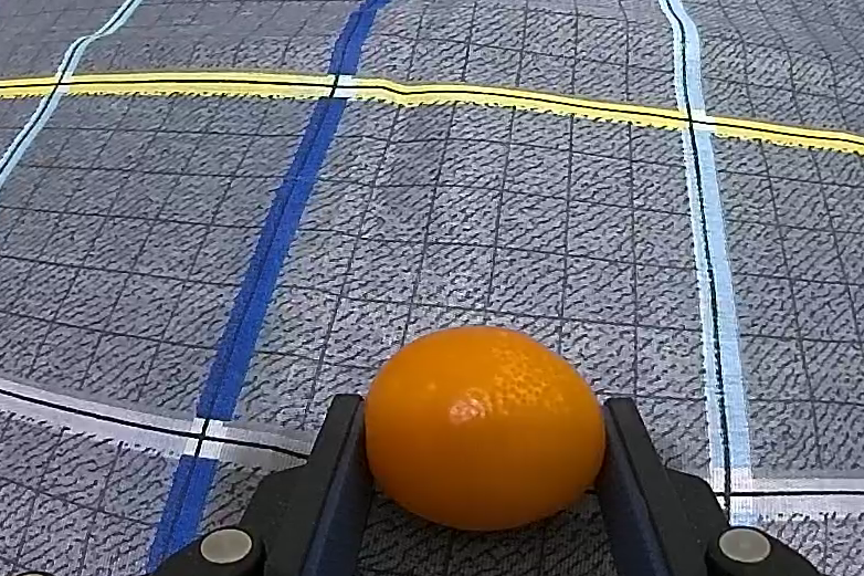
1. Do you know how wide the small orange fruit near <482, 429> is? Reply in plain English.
Side to side, the width of the small orange fruit near <482, 429> is about 3.7 cm.
